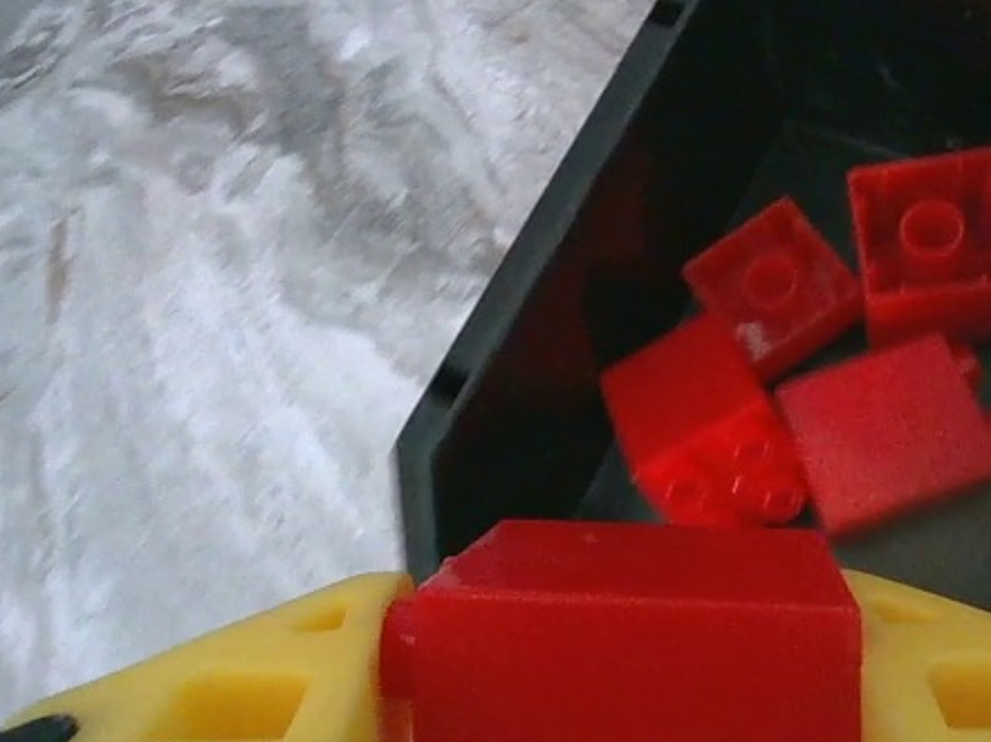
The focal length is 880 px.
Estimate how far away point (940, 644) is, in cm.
7.2
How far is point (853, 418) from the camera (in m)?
0.185
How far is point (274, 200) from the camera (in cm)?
30.5
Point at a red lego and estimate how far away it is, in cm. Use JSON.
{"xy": [584, 673], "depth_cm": 6.3}
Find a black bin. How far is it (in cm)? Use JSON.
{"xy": [812, 45], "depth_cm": 21.1}
